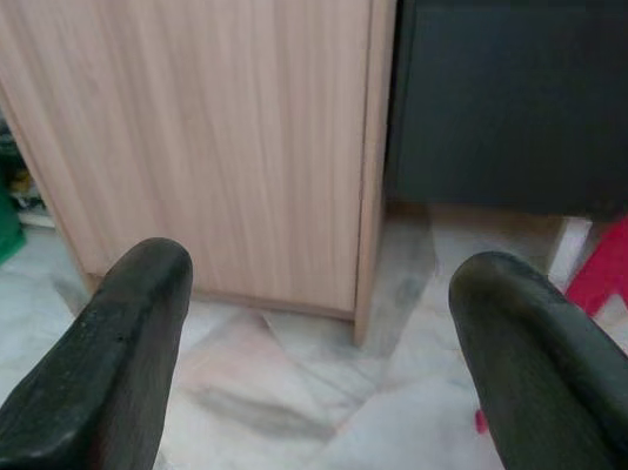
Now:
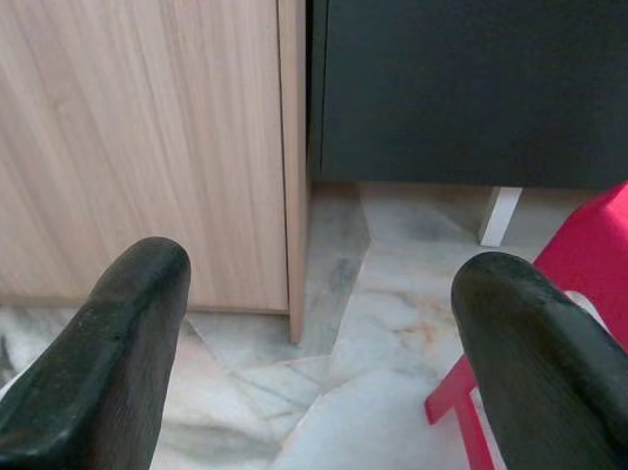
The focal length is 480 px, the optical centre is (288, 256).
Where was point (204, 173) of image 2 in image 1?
[294, 180]
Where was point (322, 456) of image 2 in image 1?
[373, 445]
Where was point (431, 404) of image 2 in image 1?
[481, 415]
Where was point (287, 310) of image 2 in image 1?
[353, 313]
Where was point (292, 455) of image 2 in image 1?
[345, 440]
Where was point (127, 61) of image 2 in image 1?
[245, 85]
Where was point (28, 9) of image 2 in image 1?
[179, 44]
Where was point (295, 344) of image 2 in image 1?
[358, 347]
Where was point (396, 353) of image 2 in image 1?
[452, 366]
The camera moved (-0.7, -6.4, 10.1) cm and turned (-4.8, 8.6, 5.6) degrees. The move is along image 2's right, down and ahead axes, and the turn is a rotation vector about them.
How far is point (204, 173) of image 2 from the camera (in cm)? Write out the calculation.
In image 1: (294, 180)
Lens distortion: small
Without the rotation = (294, 180) rotated by (4.8, -8.6, -5.6) degrees = (211, 140)
Disparity in y = 140 − 173 = -33 px
Pixels from centre = 140 − 256 = -116 px
Depth = (focal length × move down − pixels from centre × move ahead) / disparity = (480 × (-6.4) − (-116) × 10.1) / (-33) = (-3072 − (-1171.6)) / (-33) = -1900.4 / (-33) = 57.6 cm
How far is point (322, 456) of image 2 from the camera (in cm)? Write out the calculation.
In image 1: (373, 445)
Lens distortion: small
Without the rotation = (373, 445) rotated by (4.8, -8.6, -5.6) degrees = (314, 392)
Disparity in y = 392 − 456 = -64 px
Pixels from centre = 392 − 256 = 136 px
Depth = (focal length × move down − pixels from centre × move ahead) / disparity = (480 × (-6.4) − 136 × 10.1) / (-64) = (-3072 − 1373.6) / (-64) = -4445.6 / (-64) = 69.5 cm
